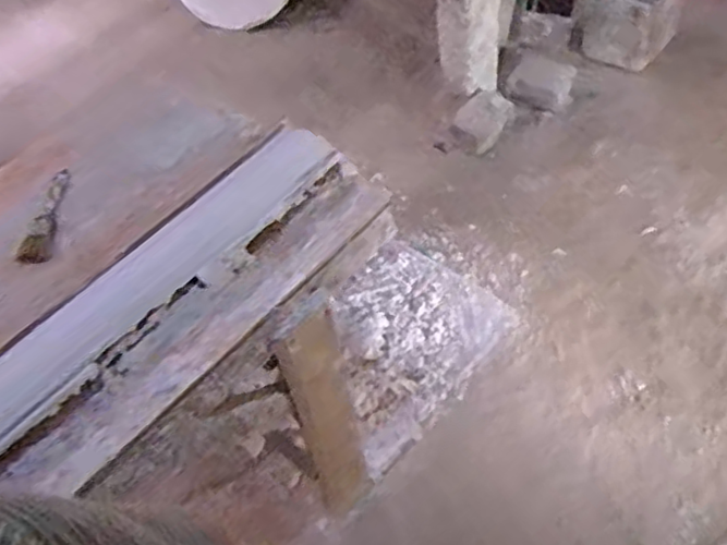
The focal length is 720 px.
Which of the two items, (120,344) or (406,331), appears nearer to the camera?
(120,344)

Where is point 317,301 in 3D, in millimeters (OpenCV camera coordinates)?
(-71, 45, 1113)

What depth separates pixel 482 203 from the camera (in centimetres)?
225.7

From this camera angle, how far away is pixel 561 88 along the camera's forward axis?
258.1 centimetres

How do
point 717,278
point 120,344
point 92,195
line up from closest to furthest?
point 120,344
point 92,195
point 717,278

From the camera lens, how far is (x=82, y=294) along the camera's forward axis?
1.046 m

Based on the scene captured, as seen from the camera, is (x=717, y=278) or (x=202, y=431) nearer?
(x=202, y=431)

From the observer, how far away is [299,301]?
109.4 centimetres

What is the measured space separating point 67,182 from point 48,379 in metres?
0.444

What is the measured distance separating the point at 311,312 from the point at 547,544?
0.916m

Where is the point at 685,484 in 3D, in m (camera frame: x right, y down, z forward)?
(0.762, 0.503, 1.671)

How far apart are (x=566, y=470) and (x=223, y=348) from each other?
1.008 meters

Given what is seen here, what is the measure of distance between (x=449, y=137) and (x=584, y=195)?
1.809ft

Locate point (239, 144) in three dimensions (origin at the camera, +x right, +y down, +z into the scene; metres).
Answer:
(-0.226, -0.234, 1.317)

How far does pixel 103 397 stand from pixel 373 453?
3.014 feet

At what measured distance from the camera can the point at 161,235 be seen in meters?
1.106

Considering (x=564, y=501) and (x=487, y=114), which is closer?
(x=564, y=501)

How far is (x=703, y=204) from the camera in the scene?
2153 mm

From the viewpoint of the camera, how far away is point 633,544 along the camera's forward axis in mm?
1593

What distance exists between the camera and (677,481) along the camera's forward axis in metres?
1.672

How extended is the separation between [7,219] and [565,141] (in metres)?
1.853

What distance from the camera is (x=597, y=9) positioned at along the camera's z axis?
8.370 feet

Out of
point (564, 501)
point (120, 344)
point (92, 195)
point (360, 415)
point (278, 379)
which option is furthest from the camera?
point (360, 415)
